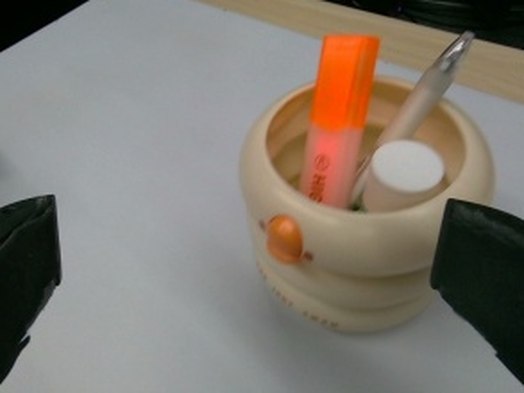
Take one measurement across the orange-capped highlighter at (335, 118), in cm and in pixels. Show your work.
Actual size ≈ 2.3 cm
Endpoints: (312, 114), (363, 123)
Apparent size = √((363 - 312)² + (123 - 114)²) = 52 px
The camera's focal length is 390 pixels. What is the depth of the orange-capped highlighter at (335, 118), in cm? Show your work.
Distance from the camera = focal length × actual size / apparent size = 390 × 2.3 / 52 = 17.2 cm
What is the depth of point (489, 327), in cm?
7.3
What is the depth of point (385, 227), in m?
0.14
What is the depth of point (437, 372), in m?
0.19
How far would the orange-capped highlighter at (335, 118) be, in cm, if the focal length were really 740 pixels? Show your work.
Distance from the camera = focal length × actual size / apparent size = 740 × 2.3 / 52 = 32.7 cm
